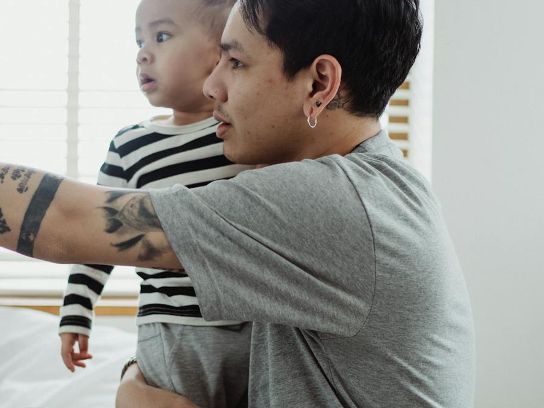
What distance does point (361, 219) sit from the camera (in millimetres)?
929

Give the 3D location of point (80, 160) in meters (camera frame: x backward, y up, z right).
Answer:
(-2.17, 0.11, -0.50)

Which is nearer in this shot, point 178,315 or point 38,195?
point 38,195

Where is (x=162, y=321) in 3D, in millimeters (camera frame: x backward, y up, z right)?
(-1210, -170, -158)

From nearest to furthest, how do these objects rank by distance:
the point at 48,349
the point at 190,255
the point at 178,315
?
1. the point at 190,255
2. the point at 178,315
3. the point at 48,349

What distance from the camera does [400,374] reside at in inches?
38.8

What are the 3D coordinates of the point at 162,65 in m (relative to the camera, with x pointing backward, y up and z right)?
(-1.31, 0.22, -0.17)

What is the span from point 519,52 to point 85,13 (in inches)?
42.3

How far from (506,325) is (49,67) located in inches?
51.6

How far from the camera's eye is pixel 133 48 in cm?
218

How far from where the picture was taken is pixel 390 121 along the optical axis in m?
2.29

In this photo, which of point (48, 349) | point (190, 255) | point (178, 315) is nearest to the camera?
point (190, 255)

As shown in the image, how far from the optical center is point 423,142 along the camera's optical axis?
7.19 feet

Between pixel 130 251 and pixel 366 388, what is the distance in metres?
0.32

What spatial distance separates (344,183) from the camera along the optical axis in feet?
3.09

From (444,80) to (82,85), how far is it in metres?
0.90

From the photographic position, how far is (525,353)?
2.11 metres

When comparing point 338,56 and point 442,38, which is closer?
point 338,56

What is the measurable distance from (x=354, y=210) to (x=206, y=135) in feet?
1.42

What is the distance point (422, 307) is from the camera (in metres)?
0.98

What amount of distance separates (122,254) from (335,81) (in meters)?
0.34

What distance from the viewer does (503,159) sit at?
6.92 feet

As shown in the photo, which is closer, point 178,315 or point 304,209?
point 304,209
